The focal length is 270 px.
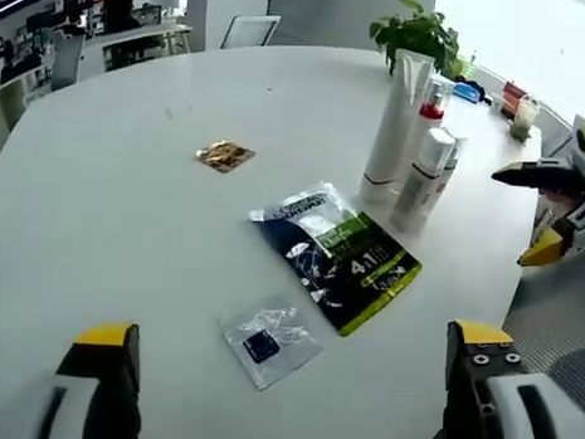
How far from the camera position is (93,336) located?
0.074 meters

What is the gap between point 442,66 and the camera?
0.734 meters

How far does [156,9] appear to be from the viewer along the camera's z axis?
7.661 ft

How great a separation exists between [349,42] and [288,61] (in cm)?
213.2

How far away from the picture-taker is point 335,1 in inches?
84.89

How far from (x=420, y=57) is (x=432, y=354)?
28.1 centimetres

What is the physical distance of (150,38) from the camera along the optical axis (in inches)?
85.72

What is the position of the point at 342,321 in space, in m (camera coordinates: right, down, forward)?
(0.043, 0.087, 0.213)

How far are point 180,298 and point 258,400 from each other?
10.9cm

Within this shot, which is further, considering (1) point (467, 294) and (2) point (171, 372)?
(1) point (467, 294)

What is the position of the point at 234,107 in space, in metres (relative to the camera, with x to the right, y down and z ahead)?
(-0.114, -0.219, 0.481)

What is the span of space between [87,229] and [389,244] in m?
0.344

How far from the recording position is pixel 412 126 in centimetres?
25.6

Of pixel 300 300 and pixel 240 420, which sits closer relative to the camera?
pixel 240 420

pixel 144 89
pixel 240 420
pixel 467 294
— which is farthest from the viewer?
pixel 144 89

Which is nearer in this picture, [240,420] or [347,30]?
[240,420]

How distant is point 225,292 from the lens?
22.3cm

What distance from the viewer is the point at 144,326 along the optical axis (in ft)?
0.611

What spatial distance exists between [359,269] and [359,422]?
14.2 cm

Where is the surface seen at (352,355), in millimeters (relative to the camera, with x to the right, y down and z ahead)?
(50, 112, 195)

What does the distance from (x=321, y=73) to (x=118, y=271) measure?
771 mm

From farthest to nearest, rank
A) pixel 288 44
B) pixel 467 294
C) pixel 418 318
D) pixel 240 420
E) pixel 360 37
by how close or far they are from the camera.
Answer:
pixel 288 44 → pixel 360 37 → pixel 467 294 → pixel 418 318 → pixel 240 420

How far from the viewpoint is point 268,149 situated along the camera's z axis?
387 millimetres
